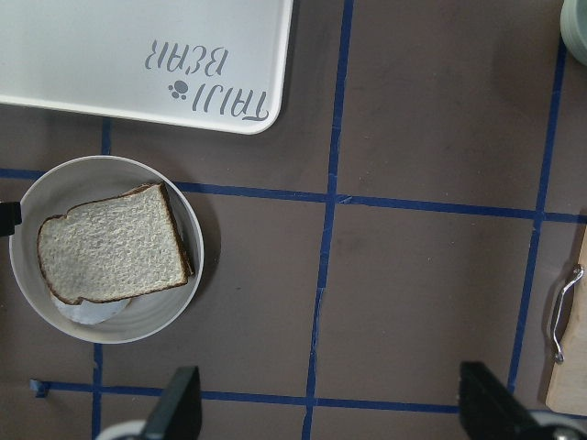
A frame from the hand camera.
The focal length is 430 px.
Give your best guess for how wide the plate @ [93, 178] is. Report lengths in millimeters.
200
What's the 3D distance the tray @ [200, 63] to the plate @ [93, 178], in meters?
0.165
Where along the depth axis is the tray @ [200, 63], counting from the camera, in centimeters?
44.6
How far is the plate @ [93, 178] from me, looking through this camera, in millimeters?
450
